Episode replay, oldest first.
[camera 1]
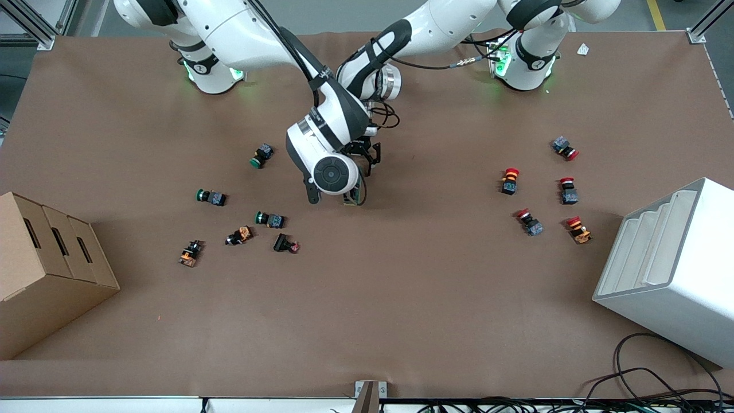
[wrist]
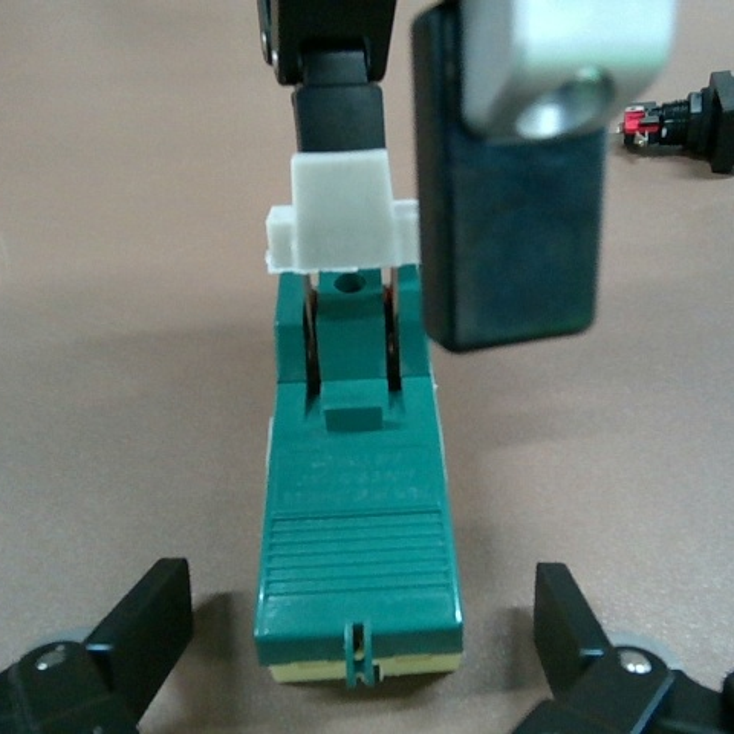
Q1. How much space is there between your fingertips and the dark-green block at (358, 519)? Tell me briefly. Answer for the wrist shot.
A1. Close to 0.041 meters.

